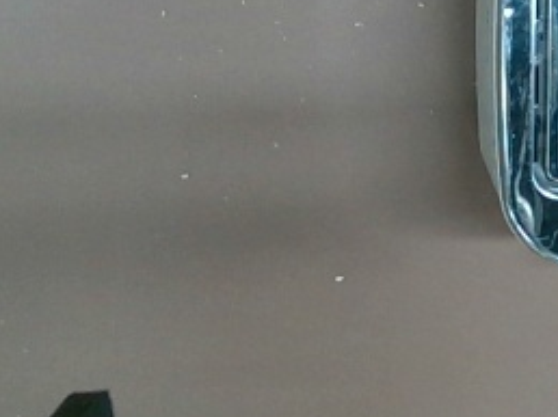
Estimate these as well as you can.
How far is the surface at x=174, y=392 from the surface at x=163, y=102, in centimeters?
Roughly 22.9 centimeters.
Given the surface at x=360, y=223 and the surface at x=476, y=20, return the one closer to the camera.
That would be the surface at x=476, y=20.
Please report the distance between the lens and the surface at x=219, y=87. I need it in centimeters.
About 63.3 centimeters.
